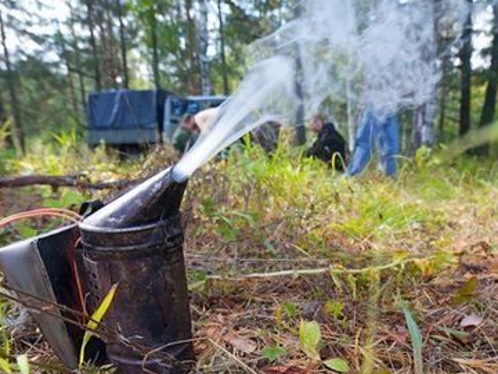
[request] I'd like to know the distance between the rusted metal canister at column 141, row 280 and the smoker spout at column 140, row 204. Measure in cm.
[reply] 7
